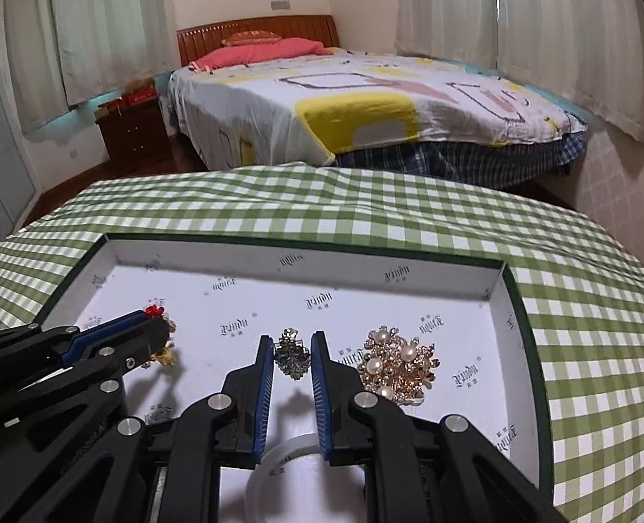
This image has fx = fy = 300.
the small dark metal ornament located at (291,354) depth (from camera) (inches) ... 4.6
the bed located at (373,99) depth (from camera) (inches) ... 16.4
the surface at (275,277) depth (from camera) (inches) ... 8.4
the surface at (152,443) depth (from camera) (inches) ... 2.3
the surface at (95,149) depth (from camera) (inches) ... 67.1
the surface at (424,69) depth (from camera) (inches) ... 37.4
